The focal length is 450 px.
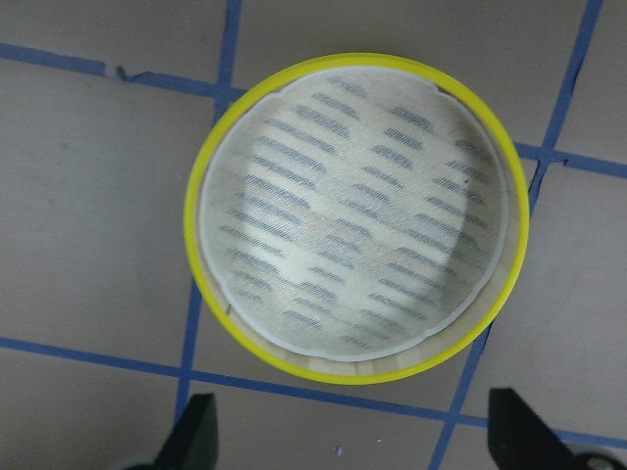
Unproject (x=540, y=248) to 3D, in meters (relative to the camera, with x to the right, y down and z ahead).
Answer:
(0.172, 0.013, 0.352)

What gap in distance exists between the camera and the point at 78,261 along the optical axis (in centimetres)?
36.4

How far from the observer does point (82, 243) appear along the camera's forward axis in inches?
14.11

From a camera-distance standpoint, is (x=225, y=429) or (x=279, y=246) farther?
(x=225, y=429)

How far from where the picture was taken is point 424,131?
313 millimetres

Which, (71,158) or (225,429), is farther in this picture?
(225,429)

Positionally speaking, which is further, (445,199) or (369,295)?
(369,295)

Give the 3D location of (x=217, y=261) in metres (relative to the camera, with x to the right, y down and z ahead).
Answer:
(-0.076, 0.022, 0.338)

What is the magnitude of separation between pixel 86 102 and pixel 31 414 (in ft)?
0.96

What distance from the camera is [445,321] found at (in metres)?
0.36

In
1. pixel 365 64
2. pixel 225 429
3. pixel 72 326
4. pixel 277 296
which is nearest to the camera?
pixel 365 64

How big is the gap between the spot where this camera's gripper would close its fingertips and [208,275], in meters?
0.20

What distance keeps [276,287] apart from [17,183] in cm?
21.3

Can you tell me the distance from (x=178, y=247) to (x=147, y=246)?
25 millimetres

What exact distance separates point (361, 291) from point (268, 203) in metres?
0.10

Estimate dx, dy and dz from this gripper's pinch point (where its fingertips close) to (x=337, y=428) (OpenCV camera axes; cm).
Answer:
(0.6, 11.8, 25.1)

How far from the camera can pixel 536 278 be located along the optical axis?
0.36 m

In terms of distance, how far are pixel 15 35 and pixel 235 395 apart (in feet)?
1.07

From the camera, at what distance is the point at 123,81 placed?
1.045 ft

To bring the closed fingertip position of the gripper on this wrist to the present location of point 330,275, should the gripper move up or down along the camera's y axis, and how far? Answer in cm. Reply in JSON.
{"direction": "up", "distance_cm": 2.5}

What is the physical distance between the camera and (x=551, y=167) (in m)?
0.33

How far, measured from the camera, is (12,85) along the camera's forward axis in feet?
1.05

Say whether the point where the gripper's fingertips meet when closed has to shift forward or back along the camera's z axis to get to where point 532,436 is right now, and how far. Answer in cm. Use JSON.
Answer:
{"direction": "back", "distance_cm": 4.3}

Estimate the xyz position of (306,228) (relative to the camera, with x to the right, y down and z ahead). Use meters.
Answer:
(-0.010, -0.003, 0.348)

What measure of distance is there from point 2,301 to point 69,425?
13.2 cm

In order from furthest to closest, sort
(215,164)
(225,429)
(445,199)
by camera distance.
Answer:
(225,429), (445,199), (215,164)

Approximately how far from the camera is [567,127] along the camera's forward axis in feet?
1.06
